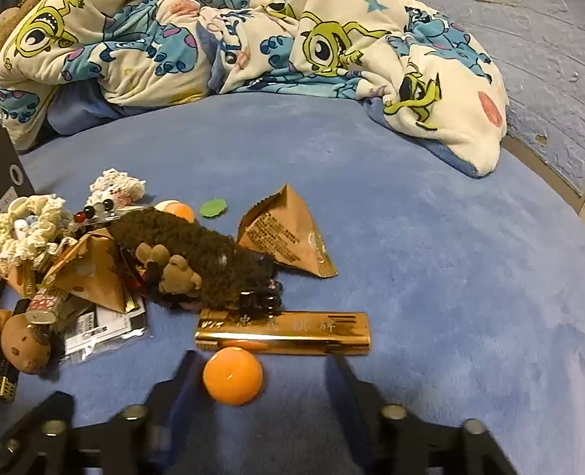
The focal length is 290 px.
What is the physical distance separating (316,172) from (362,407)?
8.00 inches

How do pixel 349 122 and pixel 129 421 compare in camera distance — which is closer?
pixel 129 421

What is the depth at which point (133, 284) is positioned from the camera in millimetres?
134

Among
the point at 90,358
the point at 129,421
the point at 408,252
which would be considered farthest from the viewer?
the point at 408,252

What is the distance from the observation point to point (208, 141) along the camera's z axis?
326 millimetres

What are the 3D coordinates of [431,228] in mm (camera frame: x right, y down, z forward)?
(99, -9, 186)

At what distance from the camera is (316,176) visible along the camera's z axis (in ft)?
0.791

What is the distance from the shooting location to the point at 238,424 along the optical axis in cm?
9.6

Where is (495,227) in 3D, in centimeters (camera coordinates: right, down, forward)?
(16.5, -1.5, 18.8)

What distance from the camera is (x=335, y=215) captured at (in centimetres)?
19.8

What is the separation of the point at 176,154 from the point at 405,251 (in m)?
0.265

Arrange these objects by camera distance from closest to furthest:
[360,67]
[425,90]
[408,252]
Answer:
[408,252] < [425,90] < [360,67]

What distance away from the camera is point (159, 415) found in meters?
0.064

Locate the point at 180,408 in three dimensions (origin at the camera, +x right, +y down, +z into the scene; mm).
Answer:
(-34, 52, 72)

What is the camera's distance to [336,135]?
317 millimetres

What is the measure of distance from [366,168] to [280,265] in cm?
14.4

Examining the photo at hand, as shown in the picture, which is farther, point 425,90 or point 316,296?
point 425,90

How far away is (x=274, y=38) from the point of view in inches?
20.34

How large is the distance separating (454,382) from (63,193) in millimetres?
411

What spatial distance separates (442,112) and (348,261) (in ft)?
0.782

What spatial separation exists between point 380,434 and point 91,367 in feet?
0.458

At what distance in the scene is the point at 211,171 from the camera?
25.9cm

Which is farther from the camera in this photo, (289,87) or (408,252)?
(289,87)
